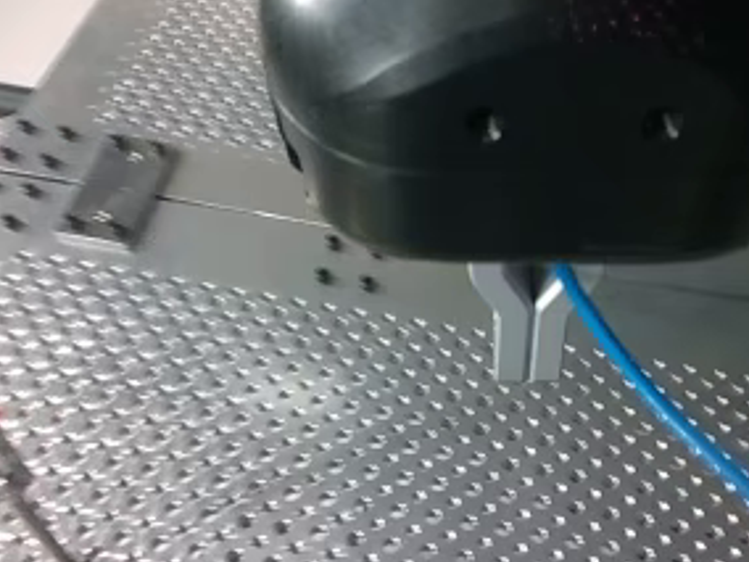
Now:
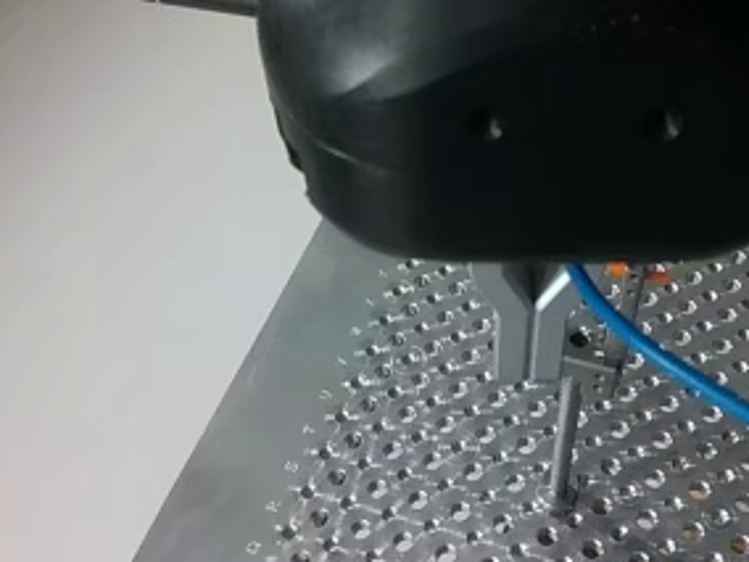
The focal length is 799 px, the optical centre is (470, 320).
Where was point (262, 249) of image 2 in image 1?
out of view
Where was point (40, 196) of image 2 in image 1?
out of view
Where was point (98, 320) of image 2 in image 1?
out of view
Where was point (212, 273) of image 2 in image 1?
out of view
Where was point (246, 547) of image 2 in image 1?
out of view
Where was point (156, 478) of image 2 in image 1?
out of view
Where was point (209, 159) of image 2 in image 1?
out of view
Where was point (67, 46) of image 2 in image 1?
out of view
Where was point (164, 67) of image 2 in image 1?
out of view
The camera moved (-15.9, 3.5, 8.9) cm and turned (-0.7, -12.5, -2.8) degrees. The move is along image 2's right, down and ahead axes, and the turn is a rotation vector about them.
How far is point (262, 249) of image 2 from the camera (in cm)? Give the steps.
In image 1: out of view, so can't triangulate
Estimated depth ≈ 51.3 cm
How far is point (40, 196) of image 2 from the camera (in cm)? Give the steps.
In image 1: out of view, so can't triangulate
Estimated depth ≈ 56.4 cm
